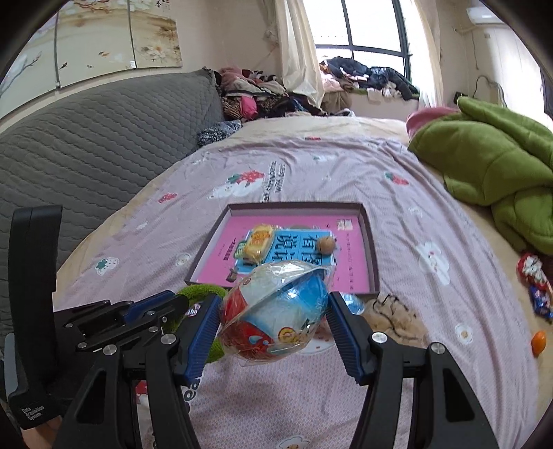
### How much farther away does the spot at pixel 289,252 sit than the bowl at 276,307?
27.9 cm

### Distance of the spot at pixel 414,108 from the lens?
190.1 cm

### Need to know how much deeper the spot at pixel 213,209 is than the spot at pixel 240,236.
8.9 cm

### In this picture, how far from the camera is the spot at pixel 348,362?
7.6 cm

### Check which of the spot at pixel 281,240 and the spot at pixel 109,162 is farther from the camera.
The spot at pixel 109,162

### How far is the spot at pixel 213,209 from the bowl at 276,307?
46.2 cm

